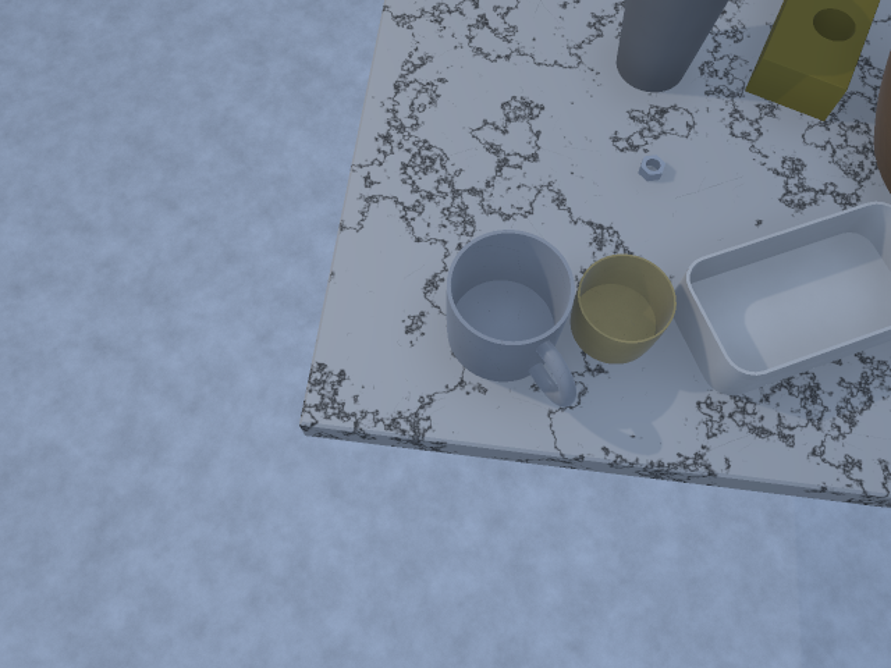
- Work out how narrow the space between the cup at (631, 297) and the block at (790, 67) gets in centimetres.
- 19.7 centimeters
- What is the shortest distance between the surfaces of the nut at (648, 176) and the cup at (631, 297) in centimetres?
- 8.8 centimeters
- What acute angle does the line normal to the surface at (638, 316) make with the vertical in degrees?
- 0 deg
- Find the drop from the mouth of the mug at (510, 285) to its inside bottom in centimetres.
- 6.2 centimeters
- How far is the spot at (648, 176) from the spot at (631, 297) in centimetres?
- 9.8 centimeters
